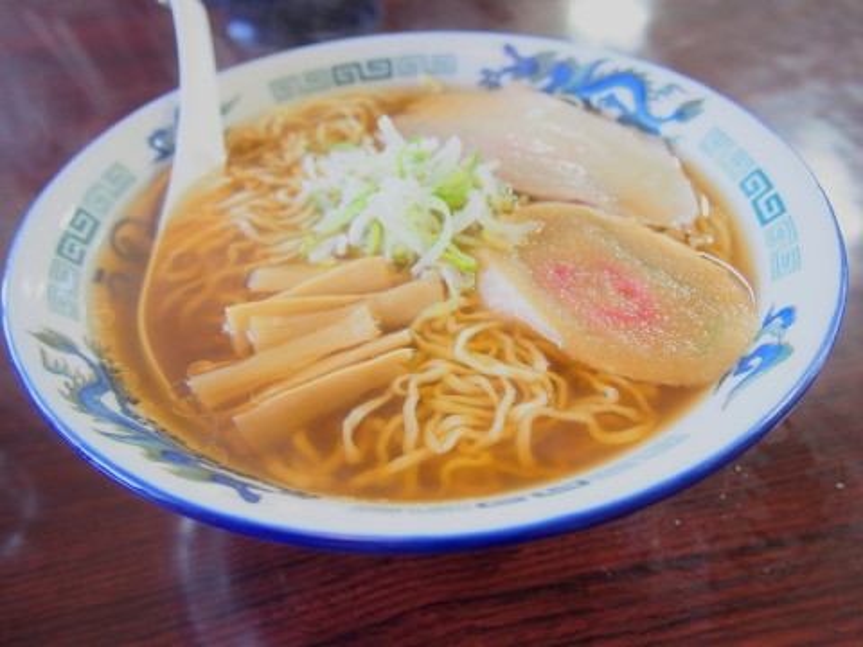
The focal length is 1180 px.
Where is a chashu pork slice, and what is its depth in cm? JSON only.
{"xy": [561, 150], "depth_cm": 30.5}
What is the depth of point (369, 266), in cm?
27.1
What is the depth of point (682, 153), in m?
0.30
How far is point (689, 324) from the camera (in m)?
0.26
